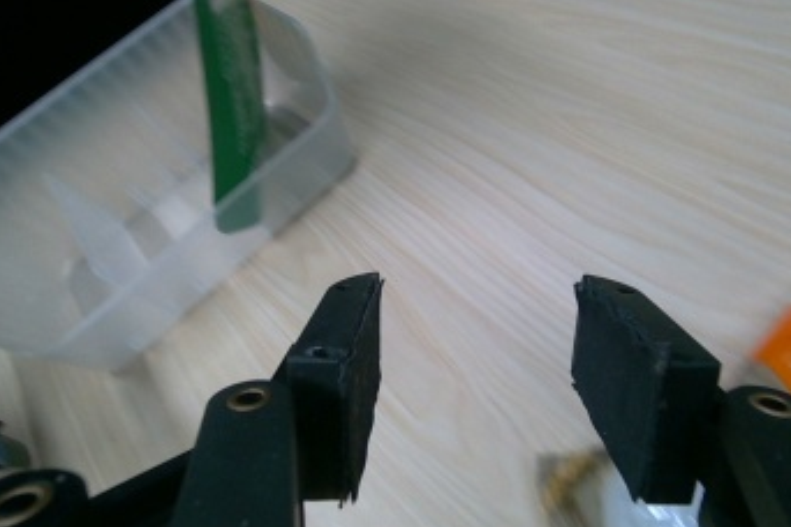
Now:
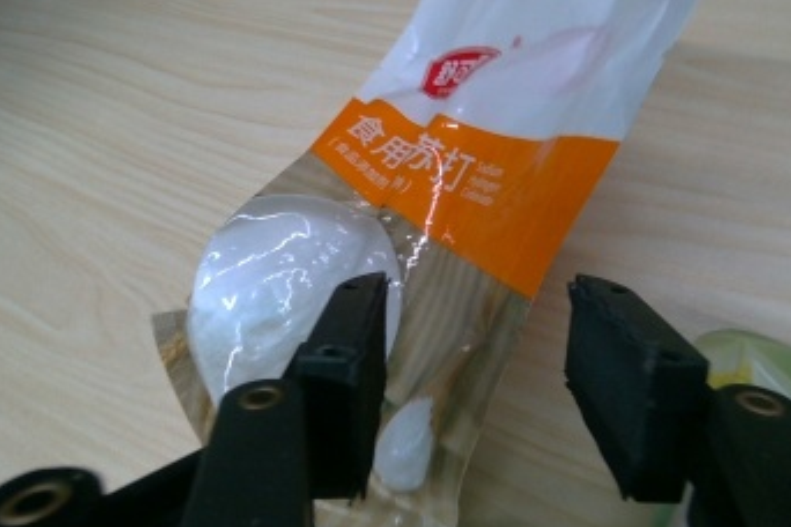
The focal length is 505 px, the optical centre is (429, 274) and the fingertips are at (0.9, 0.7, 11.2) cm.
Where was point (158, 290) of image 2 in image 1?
[526, 420]
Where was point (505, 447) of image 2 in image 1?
out of view
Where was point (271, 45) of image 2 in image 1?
[668, 203]
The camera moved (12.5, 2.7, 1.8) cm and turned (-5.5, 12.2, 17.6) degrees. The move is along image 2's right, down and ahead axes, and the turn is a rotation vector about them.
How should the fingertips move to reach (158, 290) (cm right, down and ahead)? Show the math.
Same point in image 1: (526, 420)
Lens distortion: small
Corrected for the turn = (526, 420) rotated by (5.5, -12.2, -17.6) degrees = (448, 348)
Parallax in x = 448 - 158 = 290 px
Pixels from centre = 448 - 429 = 19 px
Depth = (focal length × move right - pixels from centre × move ahead) / parallax = (505 × 12.5 - 19 × 1.8) / 290 = (6312.5 - 34.2) / 290 = 6278.3 / 290 = 21.6 cm
Right of the camera ≈ -11.7 cm
Down from the camera ≈ 0.7 cm
From the fingertips = (right, down, depth) - fingertips = (-11.7, 0.7, 21.6) - (0.9, 0.7, 11.2) = (-12.6, 0.0, 10.4) cm
Between the fingers? no
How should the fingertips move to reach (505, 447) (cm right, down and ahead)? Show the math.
Same point in image 1: out of view, so can't triangulate
Depth by eye ≈ 15.8 cm
Right of the camera = (x - centre x) × depth / focal length = (505 - 429) × 15.8 / 505 = 2.4 cm
Down from the camera = (y - centre y) × depth / focal length = (447 - 274) × 15.8 / 505 = 5.4 cm
From the fingertips = (right, down, depth) - fingertips = (2.4, 5.4, 15.8) - (0.9, 0.7, 11.2) = (1.5, 4.7, 4.6) cm
Between the fingers? no
